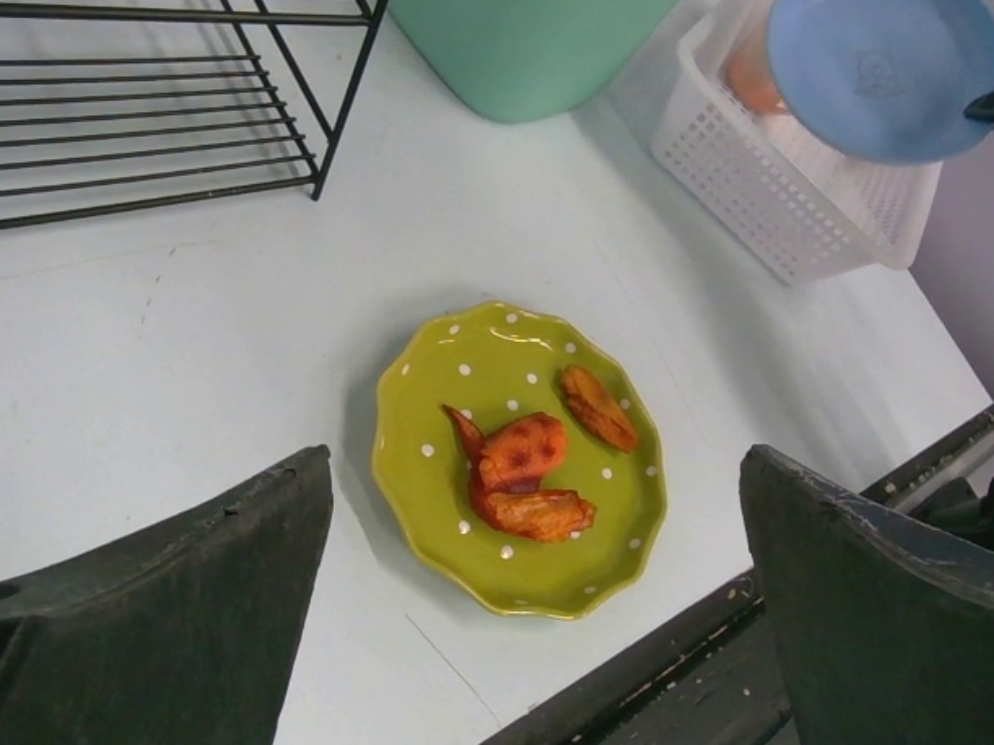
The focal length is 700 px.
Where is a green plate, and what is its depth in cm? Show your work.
Location: (482, 361)
Edges: (395, 362), (645, 560)
Size in pixels = sqrt((645 - 395)^2 + (560 - 362)^2) = 319 px
True size ≈ 19.1 cm
Distance = focal length * true size / size in pixels = 700 * 19.1 / 319 = 41.9 cm
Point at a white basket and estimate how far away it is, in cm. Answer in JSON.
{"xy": [827, 210], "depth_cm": 54.8}
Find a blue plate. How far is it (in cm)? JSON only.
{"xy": [884, 44], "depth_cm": 57.5}
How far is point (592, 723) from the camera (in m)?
0.39
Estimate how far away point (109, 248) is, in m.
0.37
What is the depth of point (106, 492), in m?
0.32
